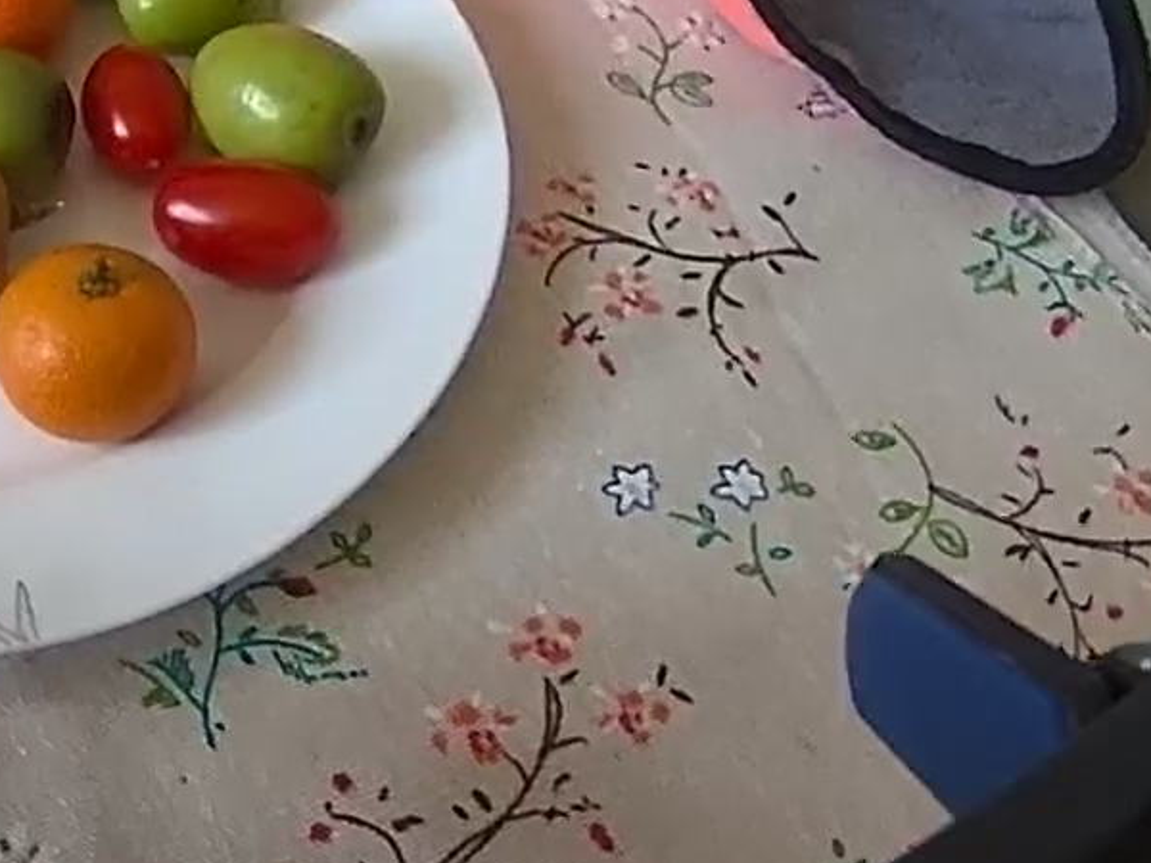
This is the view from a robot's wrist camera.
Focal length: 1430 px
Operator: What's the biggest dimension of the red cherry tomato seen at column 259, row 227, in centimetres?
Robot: 3 cm
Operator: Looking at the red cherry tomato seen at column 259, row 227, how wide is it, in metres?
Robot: 0.02 m
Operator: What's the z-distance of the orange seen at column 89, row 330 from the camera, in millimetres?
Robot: 210 mm
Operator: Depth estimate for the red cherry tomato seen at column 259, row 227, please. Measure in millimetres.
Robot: 236 mm
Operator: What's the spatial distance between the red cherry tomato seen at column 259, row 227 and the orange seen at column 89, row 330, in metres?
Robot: 0.04 m
